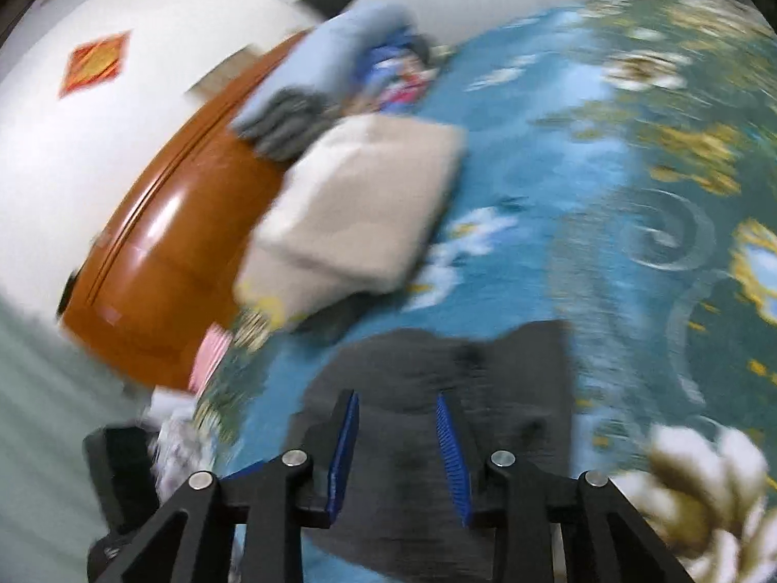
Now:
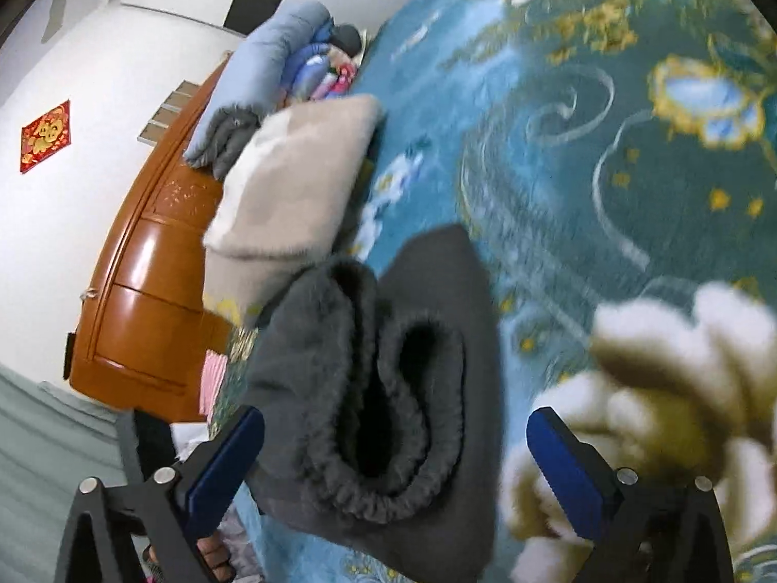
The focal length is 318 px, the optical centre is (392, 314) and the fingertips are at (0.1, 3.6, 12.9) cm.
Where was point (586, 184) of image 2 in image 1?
[667, 317]
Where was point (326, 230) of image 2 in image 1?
[399, 262]
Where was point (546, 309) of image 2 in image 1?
[618, 416]
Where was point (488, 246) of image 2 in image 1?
[574, 344]
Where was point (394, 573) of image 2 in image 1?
out of view
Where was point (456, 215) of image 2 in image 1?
[547, 302]
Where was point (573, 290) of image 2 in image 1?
[642, 406]
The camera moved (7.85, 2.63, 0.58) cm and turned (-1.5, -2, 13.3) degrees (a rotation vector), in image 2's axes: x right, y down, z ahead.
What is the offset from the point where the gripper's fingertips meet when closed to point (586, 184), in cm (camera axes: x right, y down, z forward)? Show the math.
Match in image 1: (667, 317)
Lens distortion: too large to triangulate
Estimated depth ~ 13.6 cm
Right of the camera ~ 10.3 cm
Down from the camera ~ -7.0 cm
From the fingertips = (right, down, depth) - fingertips = (10.3, -7.0, 13.6) - (0.1, 3.6, 12.9) = (10.2, -10.6, 0.7) cm
Between the fingers? no
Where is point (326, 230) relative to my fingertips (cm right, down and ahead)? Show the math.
Match in image 1: (399, 262)
Lens distortion: small
Without the rotation = (399, 262) rotated by (1.5, 2, -13.3) degrees = (397, 252)
Disparity in x = 397 - 326 = 71 px
Pixels from centre = 397 - 392 = 5 px
Depth = (focal length * move right - pixels from centre * move ahead) / disparity = (318 * 7.85 - 5 * 0.58) / 71 = (2496.3 - 2.9) / 71 = 2493.4 / 71 = 35.1 cm
Right of the camera ~ -7.7 cm
Down from the camera ~ -9.8 cm
From the fingertips = (right, down, depth) - fingertips = (-7.7, -9.8, 35.1) - (0.1, 3.6, 12.9) = (-7.8, -13.4, 22.2) cm
Between the fingers? no
